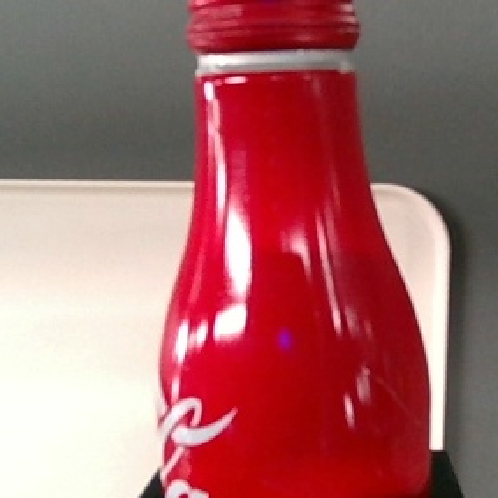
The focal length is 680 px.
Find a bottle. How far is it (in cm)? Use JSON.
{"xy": [292, 403], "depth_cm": 10.9}
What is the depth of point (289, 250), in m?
0.109
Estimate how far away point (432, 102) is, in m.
0.368
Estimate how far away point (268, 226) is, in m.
0.109
